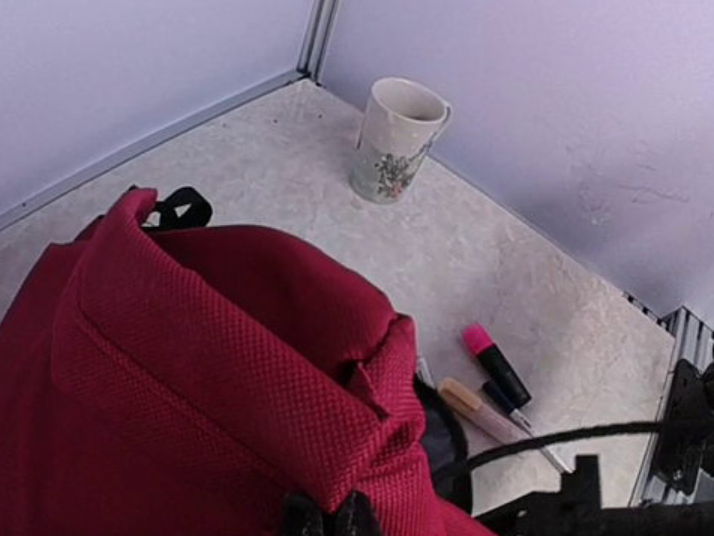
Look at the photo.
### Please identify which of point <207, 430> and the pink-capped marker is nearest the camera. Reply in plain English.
Between point <207, 430> and the pink-capped marker, the lens is nearest to point <207, 430>.

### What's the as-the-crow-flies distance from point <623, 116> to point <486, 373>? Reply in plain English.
Straight-line distance, point <623, 116> to point <486, 373>: 15.6 inches.

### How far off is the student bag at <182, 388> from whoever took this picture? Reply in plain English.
The depth of the student bag at <182, 388> is 3.9 inches.

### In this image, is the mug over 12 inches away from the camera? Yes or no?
yes

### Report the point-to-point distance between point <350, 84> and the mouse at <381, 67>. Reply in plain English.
No mouse in view, so I can't say.

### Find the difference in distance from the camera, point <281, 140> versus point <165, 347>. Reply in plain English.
Subtracting the depth of point <165, 347> from that of point <281, 140> gives 24.0 inches.

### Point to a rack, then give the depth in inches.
This image doesn't seem to have a rack in it.

